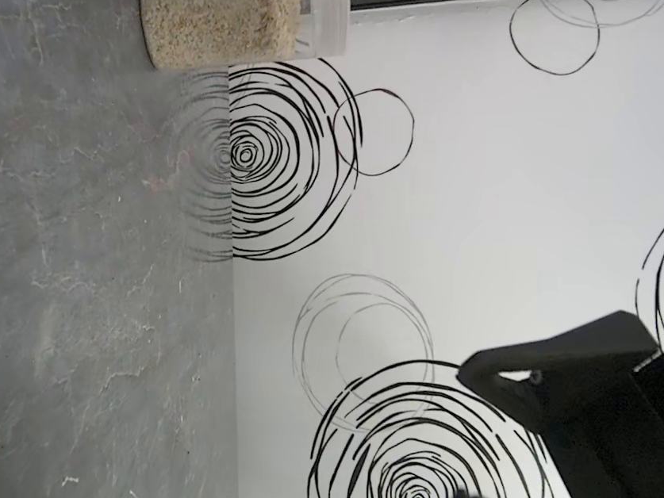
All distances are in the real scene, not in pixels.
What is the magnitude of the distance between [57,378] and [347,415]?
2.021 ft

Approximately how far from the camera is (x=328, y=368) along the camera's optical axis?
2.507ft

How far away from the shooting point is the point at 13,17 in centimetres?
14.8

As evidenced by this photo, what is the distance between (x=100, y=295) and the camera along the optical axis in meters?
0.222

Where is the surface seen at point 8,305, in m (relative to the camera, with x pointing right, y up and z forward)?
(-0.097, -0.017, 0.144)

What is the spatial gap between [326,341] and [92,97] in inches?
23.15

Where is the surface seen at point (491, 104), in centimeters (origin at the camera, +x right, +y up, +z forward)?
(21.2, 19.3, 81.5)

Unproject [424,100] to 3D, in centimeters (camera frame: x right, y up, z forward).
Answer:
(12.3, 20.1, 80.9)

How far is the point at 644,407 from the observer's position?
0.863 ft

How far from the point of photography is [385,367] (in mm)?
771

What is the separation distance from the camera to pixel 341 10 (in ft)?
1.008

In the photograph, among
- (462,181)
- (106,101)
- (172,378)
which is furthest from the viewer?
(462,181)

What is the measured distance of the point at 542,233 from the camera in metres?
0.803

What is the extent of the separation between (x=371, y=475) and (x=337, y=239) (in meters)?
0.297

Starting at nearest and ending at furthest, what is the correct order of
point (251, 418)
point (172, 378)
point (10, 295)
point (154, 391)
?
1. point (10, 295)
2. point (154, 391)
3. point (172, 378)
4. point (251, 418)

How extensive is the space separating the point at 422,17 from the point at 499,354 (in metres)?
0.685

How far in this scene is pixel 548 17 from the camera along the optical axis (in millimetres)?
830

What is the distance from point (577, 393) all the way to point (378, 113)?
58.9 centimetres

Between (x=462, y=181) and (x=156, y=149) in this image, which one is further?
(x=462, y=181)

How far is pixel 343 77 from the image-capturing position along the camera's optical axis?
80.4cm

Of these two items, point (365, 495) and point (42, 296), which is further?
point (365, 495)

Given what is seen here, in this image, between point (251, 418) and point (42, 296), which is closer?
point (42, 296)

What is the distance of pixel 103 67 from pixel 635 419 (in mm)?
273
